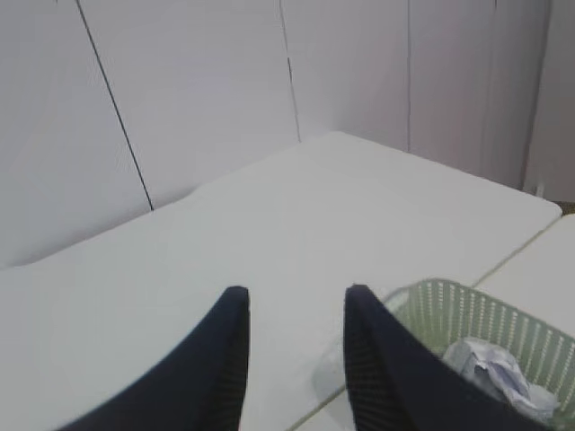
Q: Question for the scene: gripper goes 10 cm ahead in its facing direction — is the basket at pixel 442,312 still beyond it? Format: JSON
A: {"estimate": true}
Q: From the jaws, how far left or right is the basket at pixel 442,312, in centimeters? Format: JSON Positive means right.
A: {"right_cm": 17.4}
